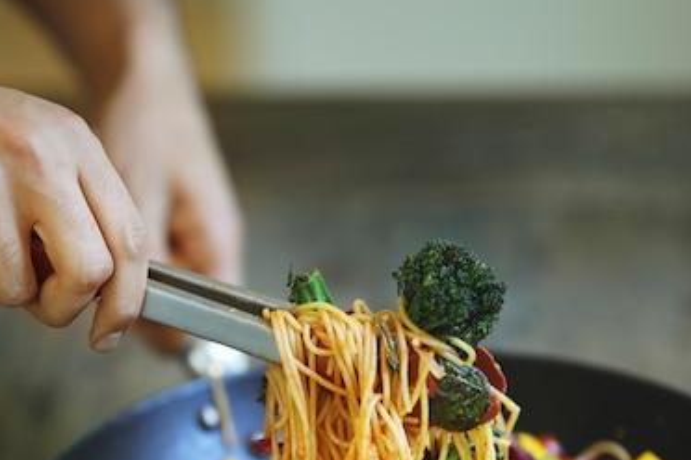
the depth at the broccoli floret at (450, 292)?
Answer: Approx. 99.8 centimetres
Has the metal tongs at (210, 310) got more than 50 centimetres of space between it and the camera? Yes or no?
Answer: Yes
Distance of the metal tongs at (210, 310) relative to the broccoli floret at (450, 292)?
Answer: Approx. 10.0 centimetres
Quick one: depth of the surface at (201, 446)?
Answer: Approx. 119.2 centimetres
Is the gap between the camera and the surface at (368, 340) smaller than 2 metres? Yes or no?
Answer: Yes
